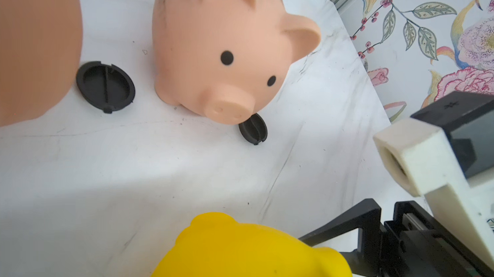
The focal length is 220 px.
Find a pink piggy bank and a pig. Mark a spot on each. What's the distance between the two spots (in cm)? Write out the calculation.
Pink piggy bank: at (229, 39), depth ~ 12.7 cm
Pig: at (5, 23), depth ~ 6.7 cm
Difference in the image plane ~ 7.0 cm
Depth difference = 12.7 - 6.7 = 6.0 cm
Distance = sqrt(difference in the image plane**2 + depth difference**2) = sqrt(7.0**2 + 6.0**2) = 9.2 cm
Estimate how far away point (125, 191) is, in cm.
14.5
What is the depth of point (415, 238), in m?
0.135
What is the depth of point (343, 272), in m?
0.092
